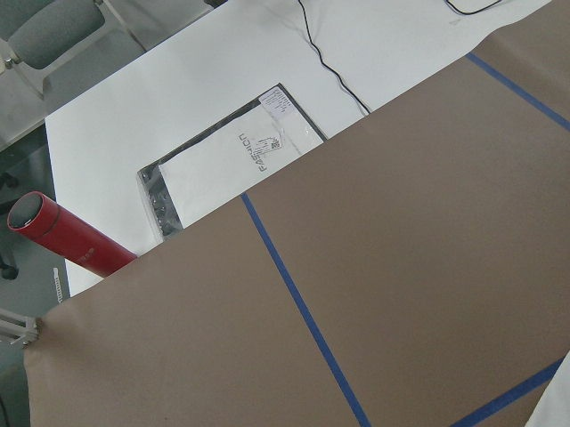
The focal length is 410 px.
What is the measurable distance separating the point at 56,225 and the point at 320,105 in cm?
50.9

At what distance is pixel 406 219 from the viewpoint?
0.526 metres

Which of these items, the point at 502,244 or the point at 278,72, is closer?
the point at 502,244

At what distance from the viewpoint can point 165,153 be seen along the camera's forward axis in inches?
34.94

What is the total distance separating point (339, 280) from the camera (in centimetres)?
51.5

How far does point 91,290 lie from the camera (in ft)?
2.085

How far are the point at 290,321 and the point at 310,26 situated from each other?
71.3cm

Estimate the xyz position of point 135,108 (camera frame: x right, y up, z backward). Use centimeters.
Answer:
(-36.2, 26.1, -100.3)

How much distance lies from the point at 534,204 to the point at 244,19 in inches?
33.00

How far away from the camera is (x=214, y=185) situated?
0.795 metres

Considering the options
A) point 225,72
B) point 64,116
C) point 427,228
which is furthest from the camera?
point 64,116

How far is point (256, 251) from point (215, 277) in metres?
0.069

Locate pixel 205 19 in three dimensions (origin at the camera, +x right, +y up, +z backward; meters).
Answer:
(-0.213, 0.524, -1.101)

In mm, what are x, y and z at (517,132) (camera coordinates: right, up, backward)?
(300, 107, -534)

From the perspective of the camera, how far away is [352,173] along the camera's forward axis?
0.587m

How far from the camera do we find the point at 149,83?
1.038 meters

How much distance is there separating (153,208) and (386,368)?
0.552 metres

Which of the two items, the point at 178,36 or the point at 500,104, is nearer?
the point at 500,104

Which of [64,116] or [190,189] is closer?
[190,189]

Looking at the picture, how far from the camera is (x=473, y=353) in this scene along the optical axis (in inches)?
16.90

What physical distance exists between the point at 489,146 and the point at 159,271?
488 millimetres

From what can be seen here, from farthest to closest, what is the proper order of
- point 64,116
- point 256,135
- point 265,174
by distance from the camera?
point 64,116 > point 256,135 > point 265,174

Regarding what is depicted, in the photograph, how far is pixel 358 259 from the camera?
52.1 centimetres
